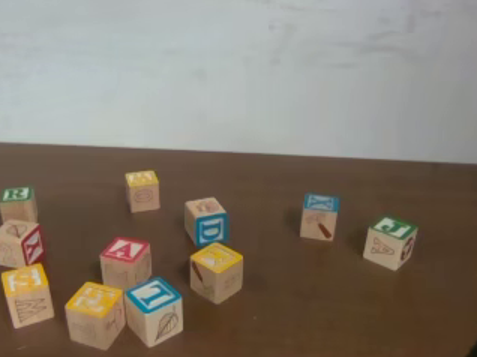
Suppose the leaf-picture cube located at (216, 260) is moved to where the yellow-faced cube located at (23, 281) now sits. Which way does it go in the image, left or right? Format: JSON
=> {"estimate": "left"}
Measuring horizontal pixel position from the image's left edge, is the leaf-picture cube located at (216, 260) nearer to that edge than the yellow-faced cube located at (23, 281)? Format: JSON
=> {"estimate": "no"}
